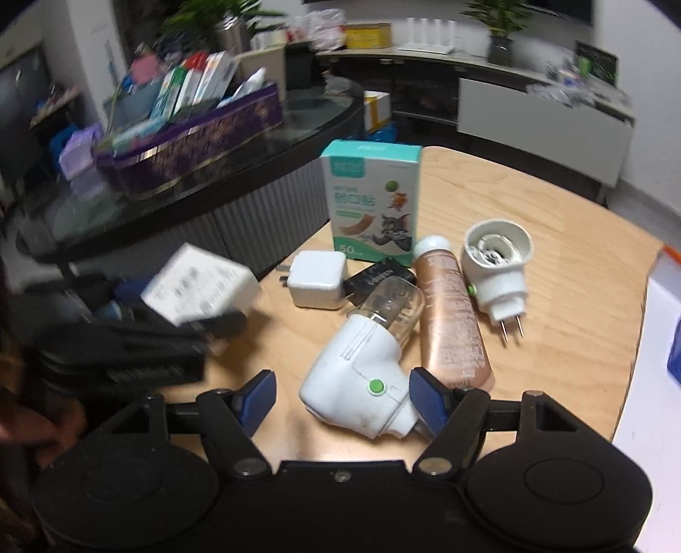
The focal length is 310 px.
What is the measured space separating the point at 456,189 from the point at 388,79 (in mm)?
1031

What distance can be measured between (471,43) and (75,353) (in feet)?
5.219

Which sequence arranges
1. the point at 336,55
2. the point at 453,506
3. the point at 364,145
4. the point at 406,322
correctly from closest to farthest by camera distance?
1. the point at 453,506
2. the point at 406,322
3. the point at 364,145
4. the point at 336,55

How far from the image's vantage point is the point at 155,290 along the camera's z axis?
0.205 meters

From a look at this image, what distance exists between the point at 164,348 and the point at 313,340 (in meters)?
0.120

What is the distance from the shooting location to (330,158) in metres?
0.216

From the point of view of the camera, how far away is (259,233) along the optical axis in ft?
1.479

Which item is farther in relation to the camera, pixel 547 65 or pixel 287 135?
pixel 547 65

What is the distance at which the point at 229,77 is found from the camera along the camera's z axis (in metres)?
0.397

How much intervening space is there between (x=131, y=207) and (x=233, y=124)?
157 mm

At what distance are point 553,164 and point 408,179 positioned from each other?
137.0cm

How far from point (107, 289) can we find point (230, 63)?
425 millimetres

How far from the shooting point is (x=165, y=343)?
0.417 feet

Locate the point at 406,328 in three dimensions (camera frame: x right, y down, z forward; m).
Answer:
(0.040, 0.019, 0.195)

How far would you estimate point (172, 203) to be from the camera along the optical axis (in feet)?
0.947

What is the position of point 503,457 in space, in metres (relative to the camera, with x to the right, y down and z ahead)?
(0.033, 0.033, 0.053)

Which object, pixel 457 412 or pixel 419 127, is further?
pixel 419 127

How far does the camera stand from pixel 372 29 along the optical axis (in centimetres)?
100.4

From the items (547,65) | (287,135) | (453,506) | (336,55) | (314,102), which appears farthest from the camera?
(336,55)

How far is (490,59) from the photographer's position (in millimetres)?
843

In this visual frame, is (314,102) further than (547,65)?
No

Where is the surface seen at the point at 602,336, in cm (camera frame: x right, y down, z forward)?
(22.1, 3.2, 20.1)

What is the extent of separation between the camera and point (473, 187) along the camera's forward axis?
351 mm
